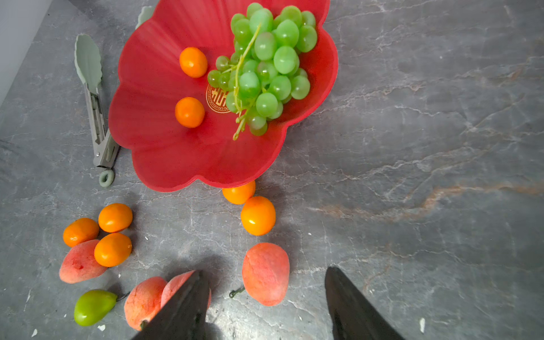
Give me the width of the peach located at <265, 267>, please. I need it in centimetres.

Around 3.6 centimetres across.

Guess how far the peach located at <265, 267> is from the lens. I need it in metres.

0.145 metres or so.

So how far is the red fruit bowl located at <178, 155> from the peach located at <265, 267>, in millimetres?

It comes to 143 millimetres.

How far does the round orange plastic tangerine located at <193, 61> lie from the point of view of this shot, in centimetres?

Maybe 23.3 centimetres.

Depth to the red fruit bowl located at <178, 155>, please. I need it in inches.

8.3 inches from the camera.

